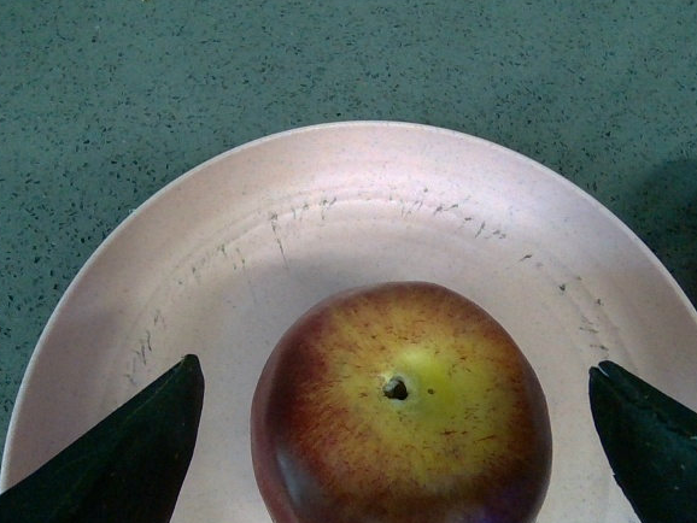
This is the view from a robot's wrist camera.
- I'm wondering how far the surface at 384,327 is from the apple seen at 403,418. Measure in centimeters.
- 2.1 centimeters or so.
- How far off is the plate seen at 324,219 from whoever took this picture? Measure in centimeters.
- Depth: 19.7 centimeters.
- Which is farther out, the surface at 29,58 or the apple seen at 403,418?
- It would be the surface at 29,58.
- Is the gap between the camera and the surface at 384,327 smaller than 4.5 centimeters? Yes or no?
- no
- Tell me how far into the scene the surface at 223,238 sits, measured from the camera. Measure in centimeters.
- It's 18.7 centimeters away.
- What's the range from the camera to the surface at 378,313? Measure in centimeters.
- Its depth is about 11.2 centimeters.
